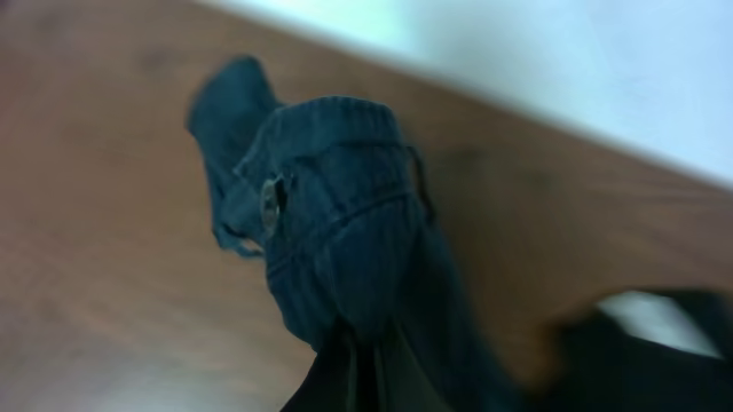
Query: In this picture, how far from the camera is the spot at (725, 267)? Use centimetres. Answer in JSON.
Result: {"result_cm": 36.0}
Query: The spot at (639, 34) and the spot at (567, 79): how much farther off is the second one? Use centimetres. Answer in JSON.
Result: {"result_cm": 6.2}
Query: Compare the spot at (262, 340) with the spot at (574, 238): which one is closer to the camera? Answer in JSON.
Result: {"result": "spot at (262, 340)"}
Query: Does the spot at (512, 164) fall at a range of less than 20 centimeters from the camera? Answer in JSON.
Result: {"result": false}
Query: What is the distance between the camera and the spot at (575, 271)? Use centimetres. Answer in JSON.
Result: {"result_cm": 34.2}
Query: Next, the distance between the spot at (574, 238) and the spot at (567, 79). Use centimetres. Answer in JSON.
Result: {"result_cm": 15.0}
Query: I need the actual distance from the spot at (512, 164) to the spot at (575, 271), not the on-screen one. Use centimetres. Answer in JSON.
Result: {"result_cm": 11.6}
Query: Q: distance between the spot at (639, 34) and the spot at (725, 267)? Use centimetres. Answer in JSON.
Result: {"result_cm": 25.2}
